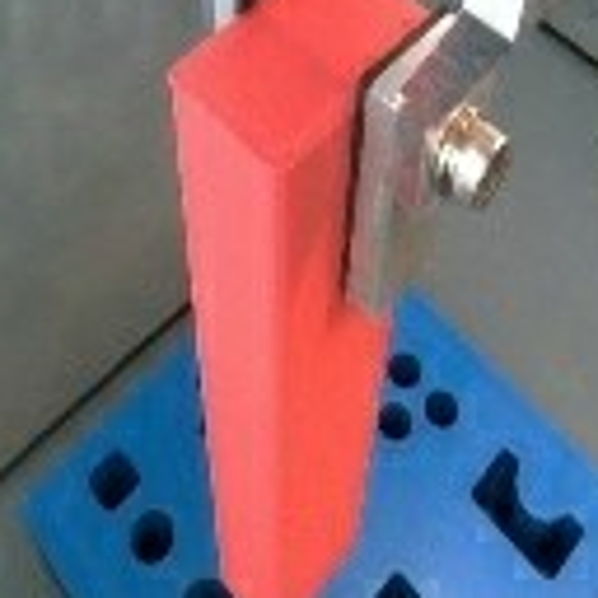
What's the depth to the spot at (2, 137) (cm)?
It's 40.6 cm away.
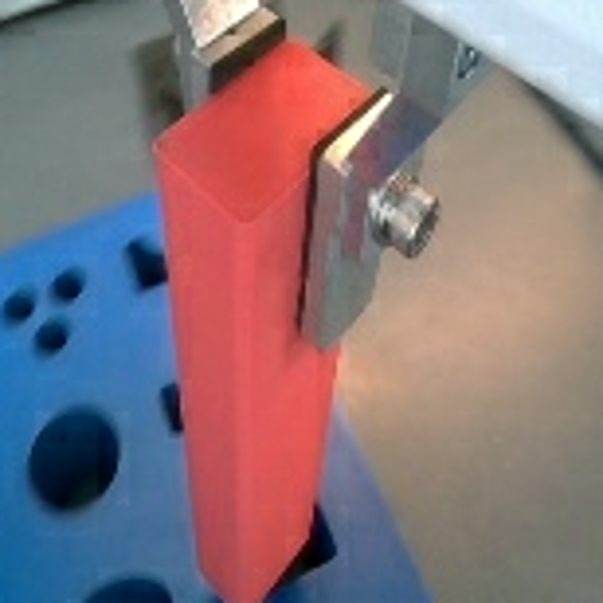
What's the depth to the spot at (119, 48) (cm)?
It's 52.6 cm away.
